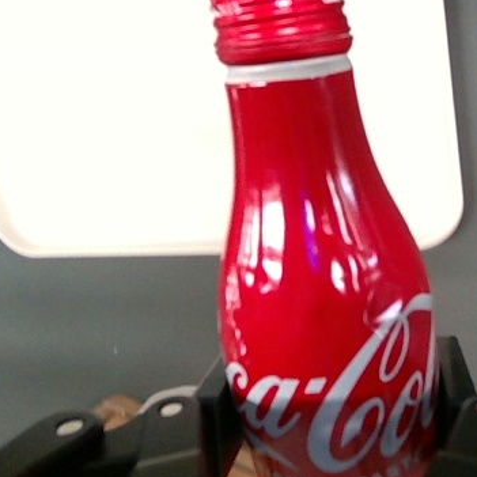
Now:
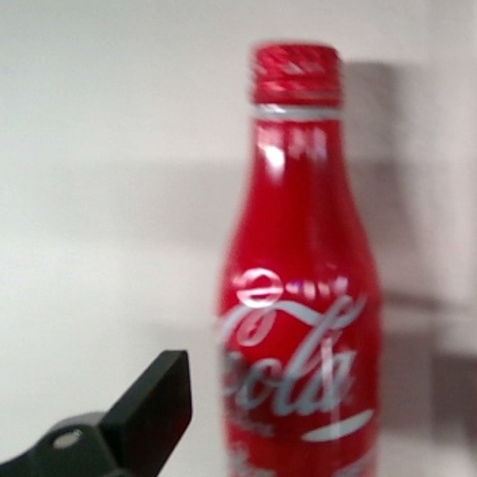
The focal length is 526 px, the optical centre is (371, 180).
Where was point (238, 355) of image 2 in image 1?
moved
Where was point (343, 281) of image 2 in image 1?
moved
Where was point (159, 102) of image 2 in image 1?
out of view
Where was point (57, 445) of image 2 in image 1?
on the gripper
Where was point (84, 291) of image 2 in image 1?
[175, 88]
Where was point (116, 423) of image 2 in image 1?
on the gripper
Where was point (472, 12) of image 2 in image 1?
out of view
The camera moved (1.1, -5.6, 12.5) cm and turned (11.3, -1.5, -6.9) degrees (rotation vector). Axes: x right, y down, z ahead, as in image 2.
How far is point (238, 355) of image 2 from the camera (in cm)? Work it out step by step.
Match in image 1: it moved, so can't triangulate
Estimated depth ≈ 14.7 cm
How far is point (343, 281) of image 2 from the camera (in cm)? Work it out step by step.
Match in image 1: it moved, so can't triangulate
Estimated depth ≈ 14.9 cm
